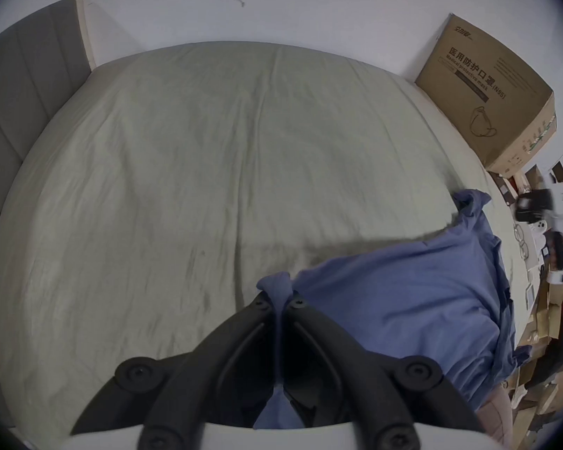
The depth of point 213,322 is 6.5 inches.
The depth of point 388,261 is 8.4 inches.
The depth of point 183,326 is 6.2 inches.
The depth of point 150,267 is 6.8 inches.
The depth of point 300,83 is 15.1 inches.
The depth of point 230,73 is 14.2 inches.
